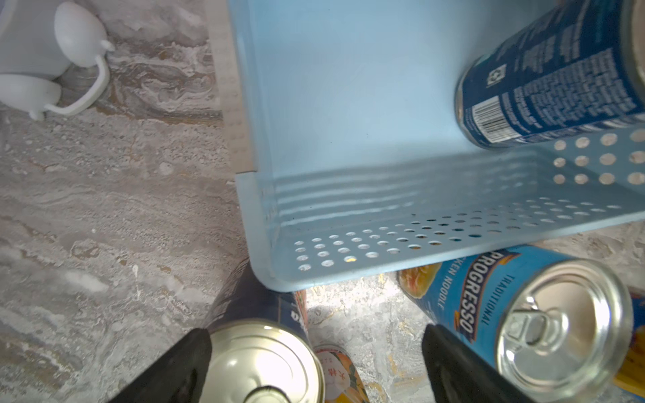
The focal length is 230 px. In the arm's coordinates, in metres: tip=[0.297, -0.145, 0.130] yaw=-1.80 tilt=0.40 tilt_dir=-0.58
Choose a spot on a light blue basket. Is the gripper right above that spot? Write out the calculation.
Light blue basket: at (370, 192)
Going straight down, the gripper lands at: (299, 251)
Gap right in the image: about 0.067 m
Gap up in the image: about 0.051 m
Image right, in the arm's axes = (cos(yaw), sin(yaw)) = (cos(-1.80), sin(-1.80)) = (-0.227, -0.974)
Image up, in the arm's axes = (-sin(yaw), cos(yaw)) = (0.974, -0.227)
Move = gap right * image right + gap up * image up = 0.067 * (-0.227, -0.974) + 0.051 * (0.974, -0.227) = (0.034, -0.077) m
Goal = tip + move = (0.297, -0.145) + (0.034, -0.077) = (0.331, -0.222) m
Length of the move = sqrt(0.034^2 + (-0.077)^2) = 0.084 m
Lined up (within 0.02 m)? 0.084 >= 0.02, so no
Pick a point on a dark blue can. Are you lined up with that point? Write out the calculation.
Dark blue can: at (558, 84)
Going straight down, the gripper lands at: (299, 251)
Gap right in the image: about 0.147 m
Gap up in the image: about 0.112 m
Image right, in the arm's axes = (cos(yaw), sin(yaw)) = (cos(-1.80), sin(-1.80)) = (-0.227, -0.974)
Image up, in the arm's axes = (-sin(yaw), cos(yaw)) = (0.974, -0.227)
Move = gap right * image right + gap up * image up = 0.147 * (-0.227, -0.974) + 0.112 * (0.974, -0.227) = (0.076, -0.169) m
Goal = tip + move = (0.297, -0.145) + (0.076, -0.169) = (0.373, -0.314) m
Length of the move = sqrt(0.076^2 + (-0.169)^2) = 0.185 m
Lined up (within 0.02 m)? 0.185 >= 0.02, so no
